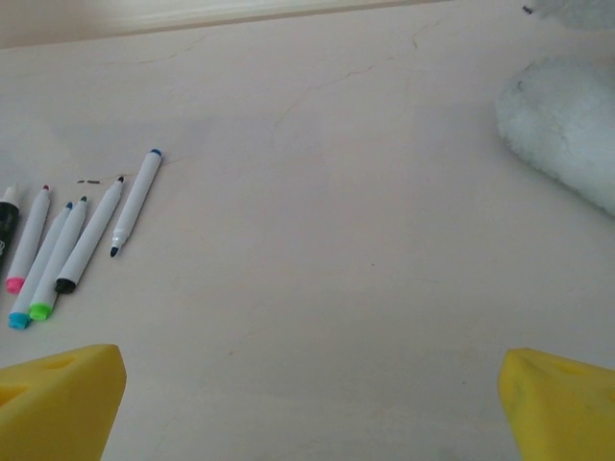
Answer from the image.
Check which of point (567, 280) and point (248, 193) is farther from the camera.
point (248, 193)
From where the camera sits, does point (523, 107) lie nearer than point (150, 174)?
yes
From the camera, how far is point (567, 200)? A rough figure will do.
~192 millimetres
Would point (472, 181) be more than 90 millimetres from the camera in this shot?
yes
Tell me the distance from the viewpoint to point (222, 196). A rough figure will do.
~234 millimetres
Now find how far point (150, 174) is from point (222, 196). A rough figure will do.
~57 millimetres
